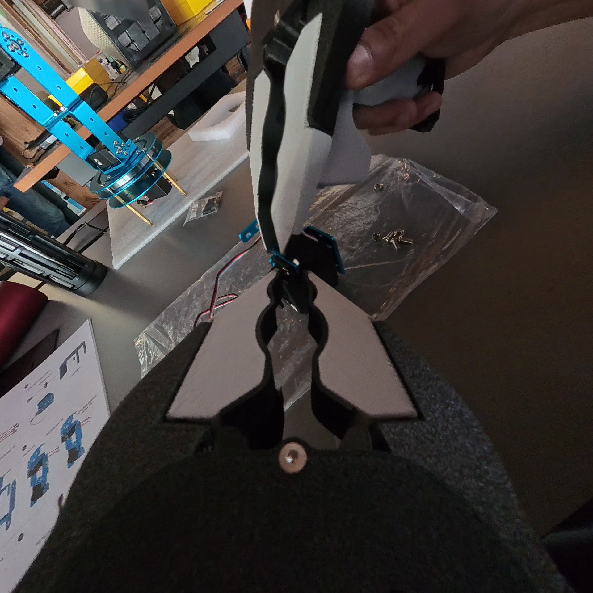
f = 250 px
measured depth of the spot at pixel column 32, row 128 (cm) = 173
measured depth of the spot at pixel column 543, row 337 (cm) = 13
measured depth of the spot at pixel column 119, row 93 (cm) = 92
measured depth of the spot at pixel column 384, row 103 (cm) = 15
